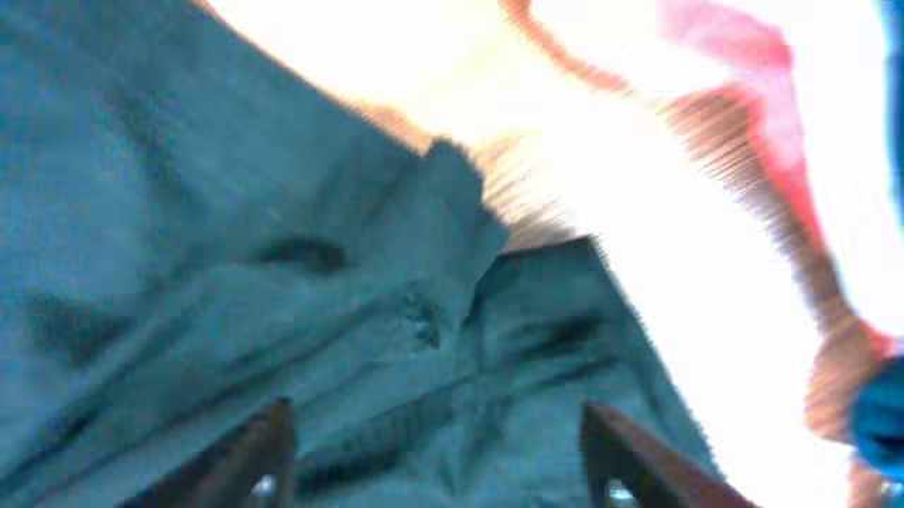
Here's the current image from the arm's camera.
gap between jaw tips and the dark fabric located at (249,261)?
Around 113 mm, I'd say.
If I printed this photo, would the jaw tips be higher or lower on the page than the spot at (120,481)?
The jaw tips are higher in the photo.
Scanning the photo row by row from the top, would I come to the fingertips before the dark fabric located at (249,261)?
No.
